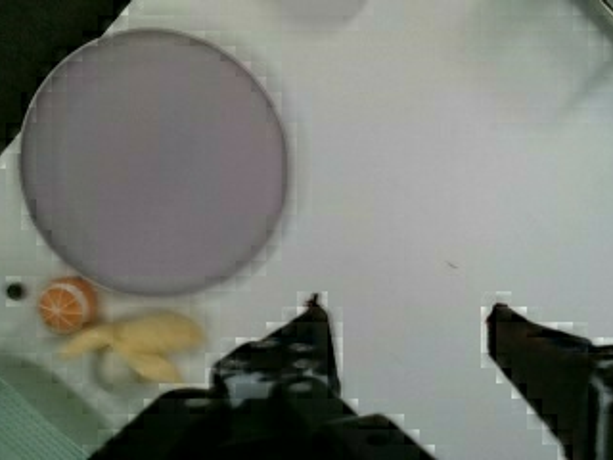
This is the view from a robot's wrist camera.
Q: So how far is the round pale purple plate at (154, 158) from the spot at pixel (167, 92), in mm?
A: Just about 57 millimetres.
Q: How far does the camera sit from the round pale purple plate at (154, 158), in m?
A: Maybe 0.501 metres.
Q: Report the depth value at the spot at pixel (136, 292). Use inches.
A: Around 19.8 inches.
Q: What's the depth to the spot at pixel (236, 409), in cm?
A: Roughly 11.1 centimetres.
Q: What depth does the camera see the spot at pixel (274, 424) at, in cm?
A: Roughly 10.3 centimetres.
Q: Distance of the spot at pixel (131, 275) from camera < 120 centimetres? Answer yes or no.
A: yes
